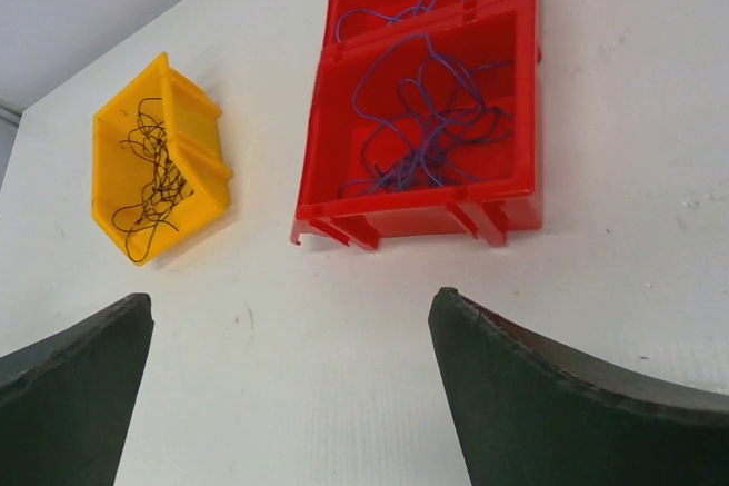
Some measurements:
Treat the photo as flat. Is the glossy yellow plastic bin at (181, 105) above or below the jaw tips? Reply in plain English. The glossy yellow plastic bin at (181, 105) appears above the jaw tips in the photo.
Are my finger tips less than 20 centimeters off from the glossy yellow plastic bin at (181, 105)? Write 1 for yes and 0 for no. 0
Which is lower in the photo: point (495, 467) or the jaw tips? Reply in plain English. Point (495, 467) is lower in the photo.
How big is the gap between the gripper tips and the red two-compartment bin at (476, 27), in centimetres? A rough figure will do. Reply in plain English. Distance from the fingertips to the red two-compartment bin at (476, 27): 22 centimeters.
